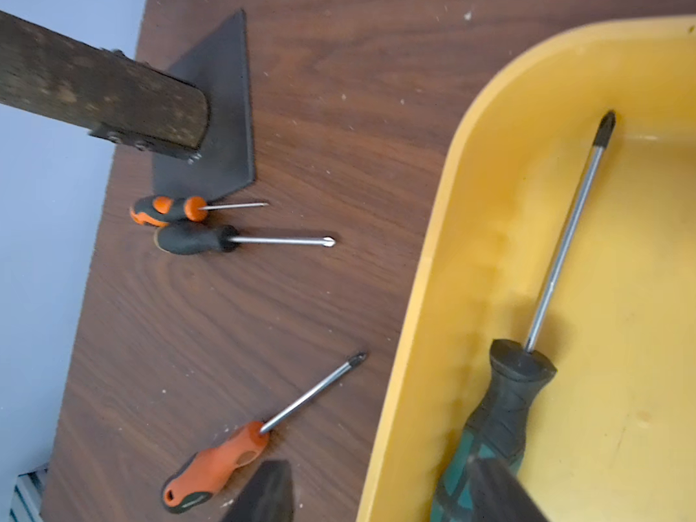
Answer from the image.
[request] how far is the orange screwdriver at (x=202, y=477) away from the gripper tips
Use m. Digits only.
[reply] 0.253
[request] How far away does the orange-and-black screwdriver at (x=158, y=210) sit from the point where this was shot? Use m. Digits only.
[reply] 0.368
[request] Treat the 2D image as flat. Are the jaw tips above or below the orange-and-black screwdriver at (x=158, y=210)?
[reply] below
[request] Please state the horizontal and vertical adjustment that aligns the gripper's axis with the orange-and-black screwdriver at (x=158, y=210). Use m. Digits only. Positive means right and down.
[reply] [-0.175, 0.057]
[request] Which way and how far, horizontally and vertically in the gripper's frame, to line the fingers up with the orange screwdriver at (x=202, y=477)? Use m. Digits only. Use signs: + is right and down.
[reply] [-0.112, 0.182]
